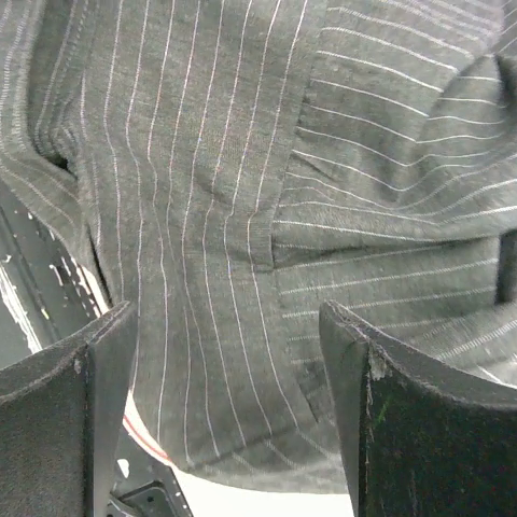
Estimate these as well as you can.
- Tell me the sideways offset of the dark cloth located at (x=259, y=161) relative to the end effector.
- Right: 1.5 cm
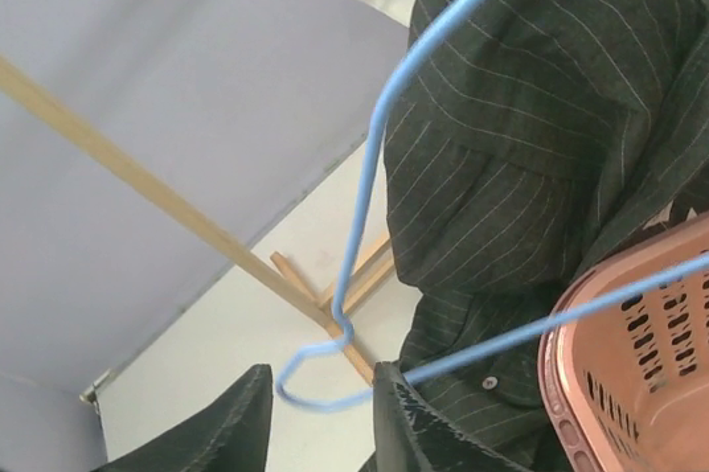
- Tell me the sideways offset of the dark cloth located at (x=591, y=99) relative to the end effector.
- Right: 11.3 cm
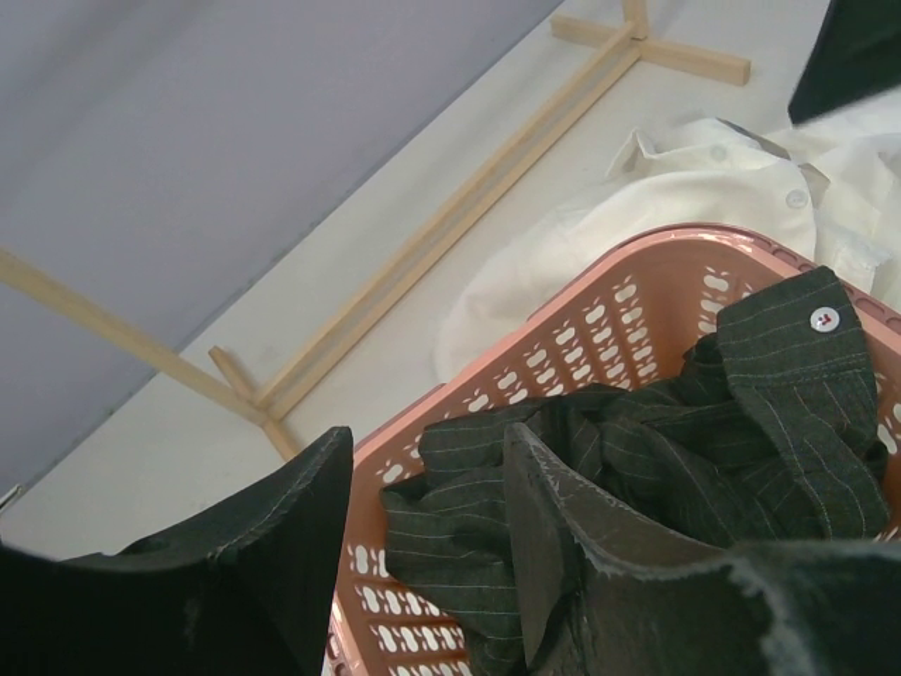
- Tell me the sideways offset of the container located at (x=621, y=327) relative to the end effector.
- Right: 11.5 cm
